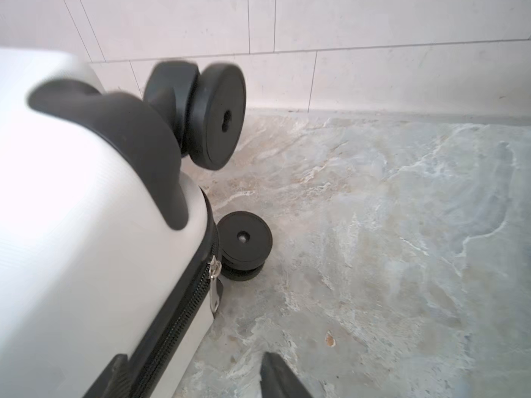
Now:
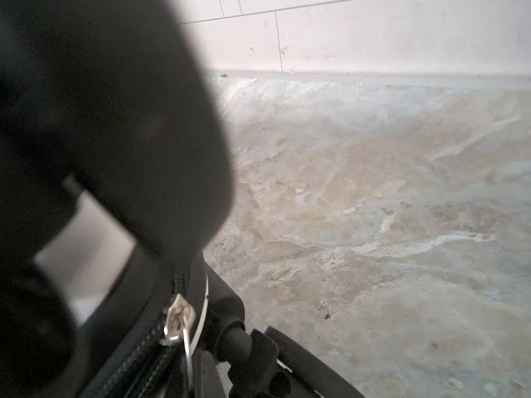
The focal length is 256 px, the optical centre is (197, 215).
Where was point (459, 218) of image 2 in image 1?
[241, 185]
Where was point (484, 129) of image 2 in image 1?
[253, 136]
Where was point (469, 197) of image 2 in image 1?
[245, 173]
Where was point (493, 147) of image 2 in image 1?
[256, 146]
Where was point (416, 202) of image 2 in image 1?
[221, 181]
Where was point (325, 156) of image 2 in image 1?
hidden
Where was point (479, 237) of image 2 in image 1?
[249, 193]
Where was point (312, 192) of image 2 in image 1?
hidden
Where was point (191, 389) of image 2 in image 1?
on the gripper
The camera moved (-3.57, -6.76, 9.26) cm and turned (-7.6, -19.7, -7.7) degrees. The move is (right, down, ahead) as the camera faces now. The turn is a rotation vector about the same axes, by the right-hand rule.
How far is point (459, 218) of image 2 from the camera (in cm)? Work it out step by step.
Match in image 1: (241, 185)
Lens distortion: small
With the camera's turn undone = (241, 185) rotated by (7.6, 19.7, 7.7) degrees = (351, 157)
Shift in x = 351 - 459 = -108 px
Pixels from centre = 351 - 197 = 154 px
Depth = (focal length * move right - pixels from centre * move ahead) / shift = (256 * (-3.57) - 154 * 9.26) / (-108) = (-913.92 - 1426.04) / (-108) = -2339.96 / (-108) = 21.7 cm
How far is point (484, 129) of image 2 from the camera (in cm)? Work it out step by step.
Match in image 1: (253, 136)
Lens distortion: small, but non-square pixels can throw off triangulation
Estimated depth: about 24.0 cm
